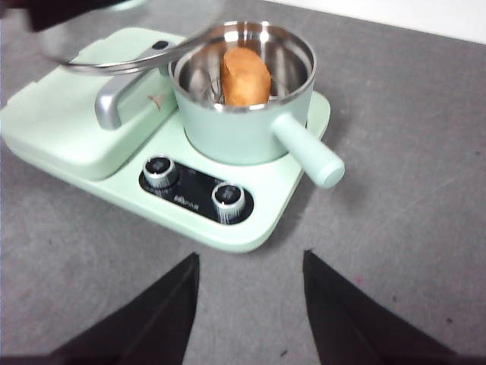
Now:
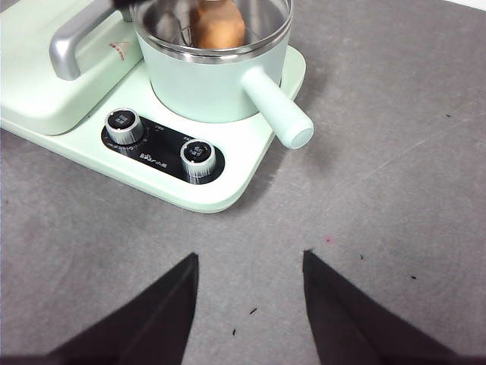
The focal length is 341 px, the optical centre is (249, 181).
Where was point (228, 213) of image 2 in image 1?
[258, 252]
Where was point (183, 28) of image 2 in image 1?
[212, 80]
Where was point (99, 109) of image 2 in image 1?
[137, 155]
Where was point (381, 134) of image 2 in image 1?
[409, 173]
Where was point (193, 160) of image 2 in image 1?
[223, 201]
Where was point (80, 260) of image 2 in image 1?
[115, 299]
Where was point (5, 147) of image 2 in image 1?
[50, 191]
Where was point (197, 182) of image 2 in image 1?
[228, 222]
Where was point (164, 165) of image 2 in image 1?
[196, 206]
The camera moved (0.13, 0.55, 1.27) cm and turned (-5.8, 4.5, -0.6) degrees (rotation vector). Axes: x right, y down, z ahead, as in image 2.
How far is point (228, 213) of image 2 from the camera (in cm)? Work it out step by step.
In image 1: (258, 252)
Lens distortion: small
Corrected for the turn = (258, 252) rotated by (5.8, -4.5, 0.6) degrees = (231, 217)
Shift in y = 217 - 213 = 4 px, too small to triangulate
Estimated depth ≈ 37.6 cm
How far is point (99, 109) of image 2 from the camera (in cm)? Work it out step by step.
In image 1: (137, 155)
Lens distortion: small
Corrected for the turn = (137, 155) rotated by (5.8, -4.5, 0.6) degrees = (105, 117)
Shift in y = 117 - 109 = 8 px, too small to triangulate
Estimated depth ≈ 37.3 cm
